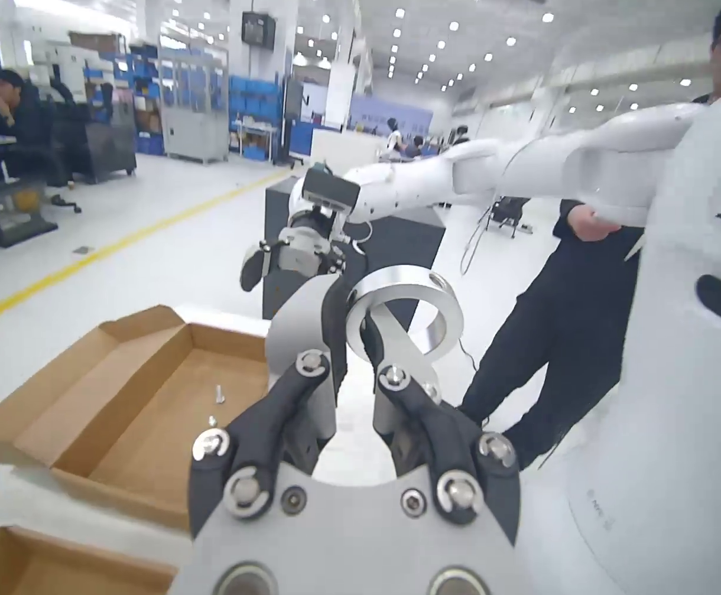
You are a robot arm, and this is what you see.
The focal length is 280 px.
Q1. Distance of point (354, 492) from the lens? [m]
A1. roughly 0.060 m

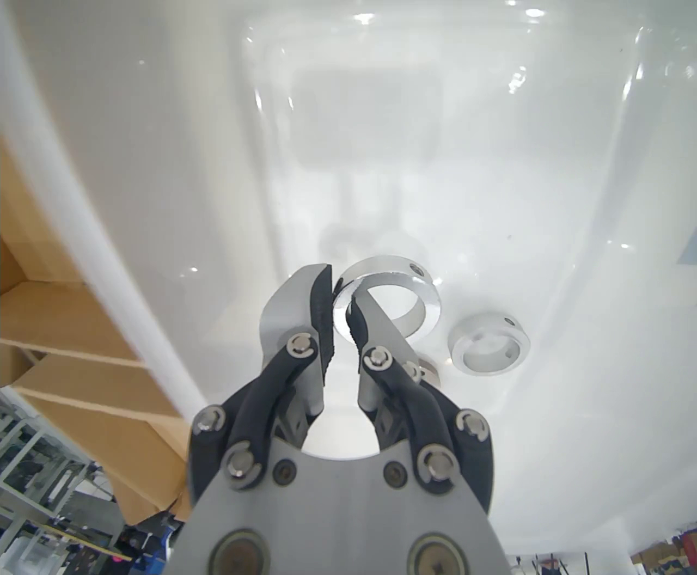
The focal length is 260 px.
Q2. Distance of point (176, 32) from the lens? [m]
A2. roughly 0.109 m

